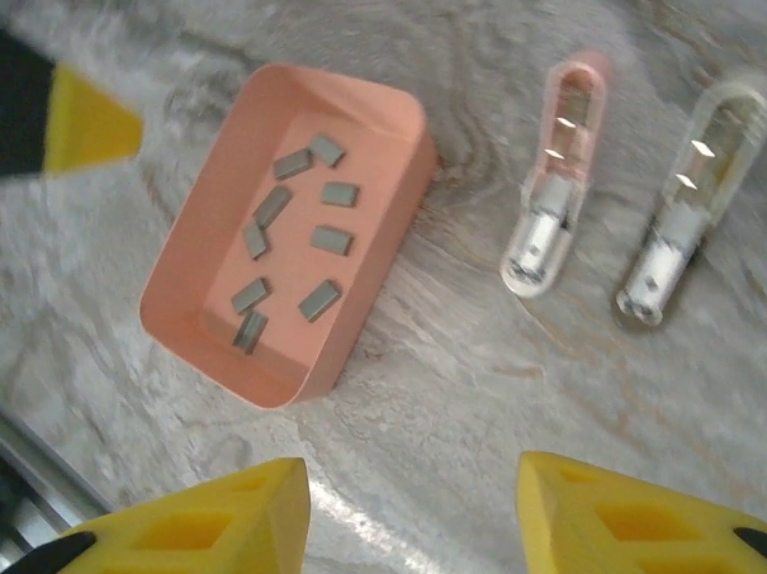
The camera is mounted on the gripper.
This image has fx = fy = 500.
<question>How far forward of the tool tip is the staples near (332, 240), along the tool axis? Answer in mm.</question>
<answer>216 mm</answer>
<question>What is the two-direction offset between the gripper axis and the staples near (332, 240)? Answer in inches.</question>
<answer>1.8 in left; 1.1 in down</answer>
